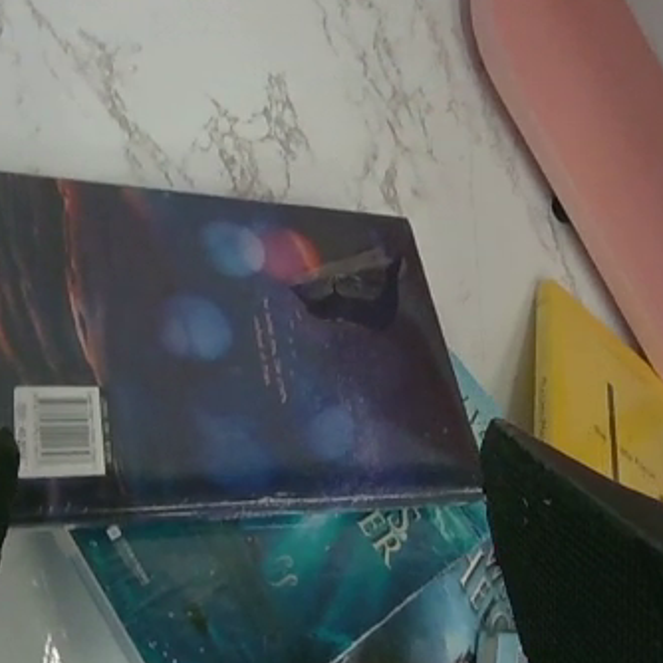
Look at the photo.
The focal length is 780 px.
**Is the yellow book @ [608, 411] less than 89 centimeters away from the gripper tips or not?**
yes

**Under 12 centimeters from my fingertips to the teal book @ [229, 614]?**
no

**In this picture, the dark blue book @ [193, 356] is left of the gripper or right?**
left

**Project the fingertip-to-dark blue book @ [193, 356] vector onto the approach axis: how long is it? Use centimeters.**
12 centimeters

